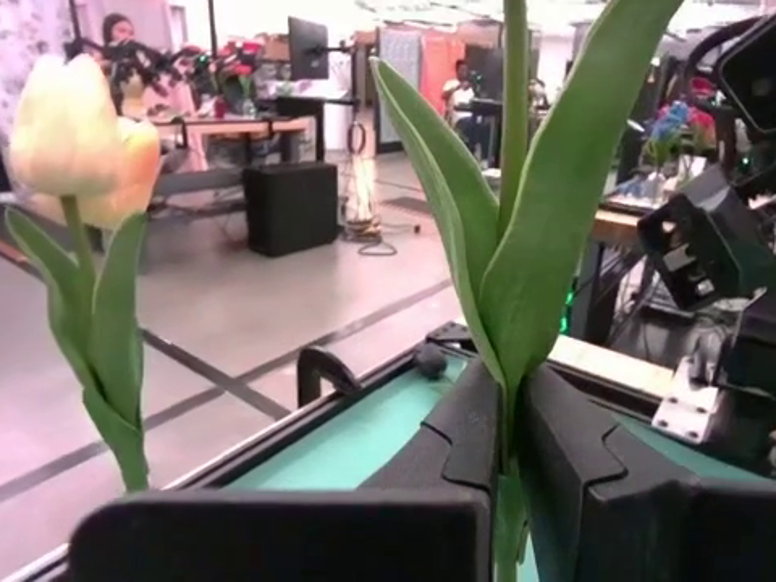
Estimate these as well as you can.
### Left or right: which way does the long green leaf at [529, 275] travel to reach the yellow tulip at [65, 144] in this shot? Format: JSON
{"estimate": "left"}

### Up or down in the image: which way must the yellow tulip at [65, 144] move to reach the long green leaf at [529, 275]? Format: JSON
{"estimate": "down"}

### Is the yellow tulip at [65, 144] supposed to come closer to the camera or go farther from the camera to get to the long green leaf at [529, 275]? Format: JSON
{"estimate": "closer"}

